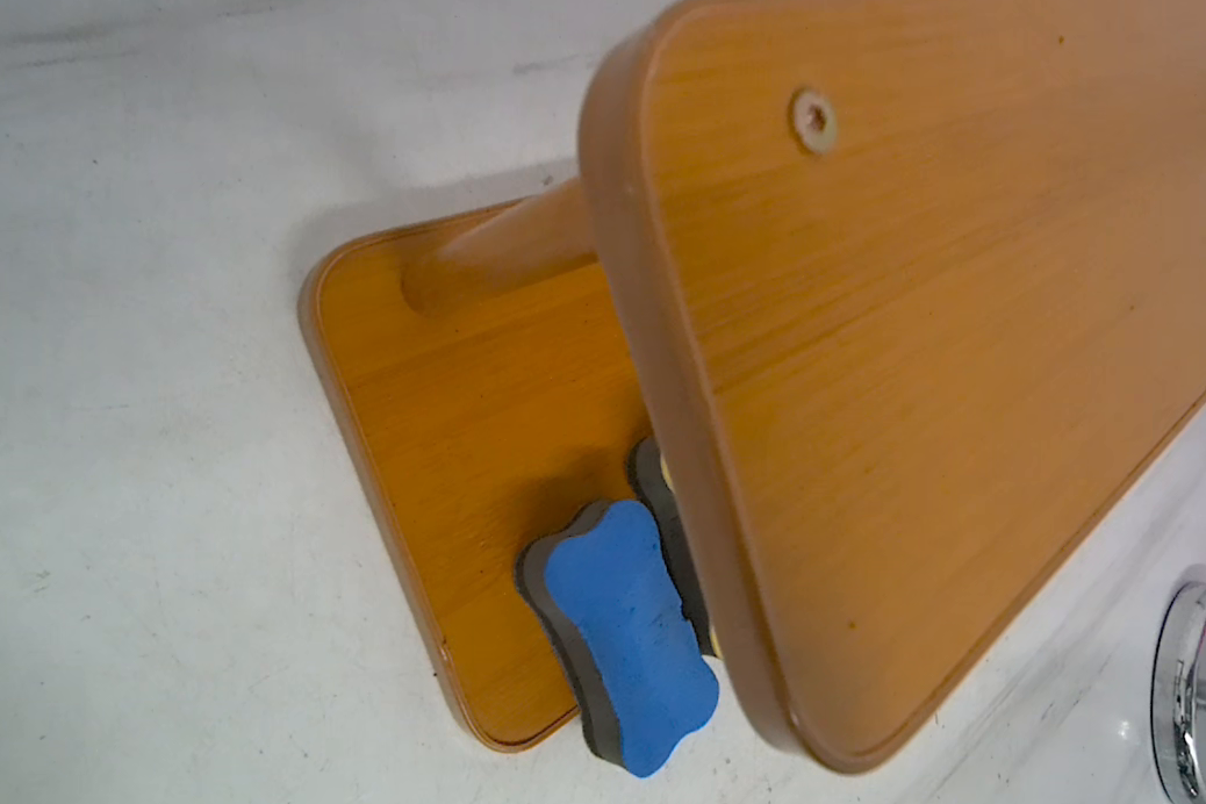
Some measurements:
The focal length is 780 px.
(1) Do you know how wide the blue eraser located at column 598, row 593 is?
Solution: About 3.6 centimetres across.
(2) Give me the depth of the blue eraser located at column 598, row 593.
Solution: I'd estimate 21.1 centimetres.
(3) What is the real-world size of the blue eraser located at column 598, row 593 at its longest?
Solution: It measures roughly 6.9 centimetres.
